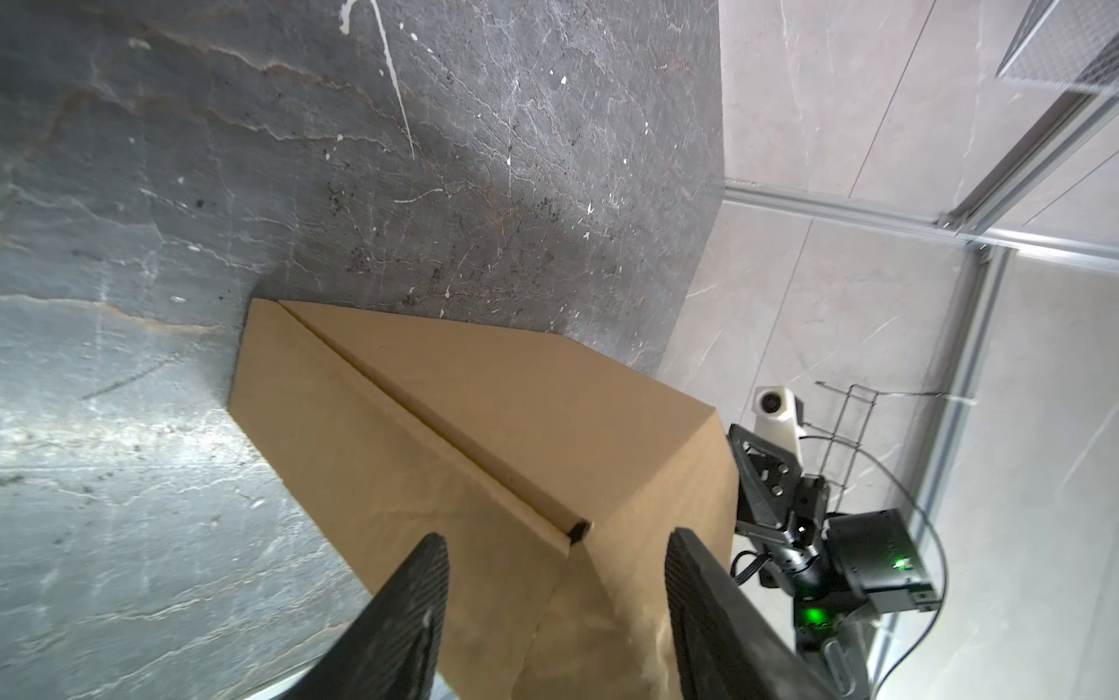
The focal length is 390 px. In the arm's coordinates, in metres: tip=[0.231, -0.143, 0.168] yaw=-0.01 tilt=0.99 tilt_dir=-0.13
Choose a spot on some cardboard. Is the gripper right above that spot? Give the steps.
Cardboard: at (491, 436)
Spot straight below the gripper: (487, 512)
Gap right in the picture ≈ 0.016 m
Gap up in the picture ≈ 0.005 m
Picture right, in the arm's axes = (cos(yaw), sin(yaw)) = (cos(-0.01), sin(-0.01)) = (1.000, -0.010)
Picture up, in the arm's axes = (-sin(yaw), cos(yaw)) = (0.010, 1.000)
Move = gap right × picture right + gap up × picture up = 0.016 × (1.000, -0.010) + 0.005 × (0.010, 1.000) = (0.016, 0.005) m
Goal = tip + move = (0.231, -0.143) + (0.016, 0.005) = (0.247, -0.138) m
Distance to move = √(0.016² + 0.005²) = 0.017 m
Lined up (within 0.02 m)? 0.017 < 0.02, so yes
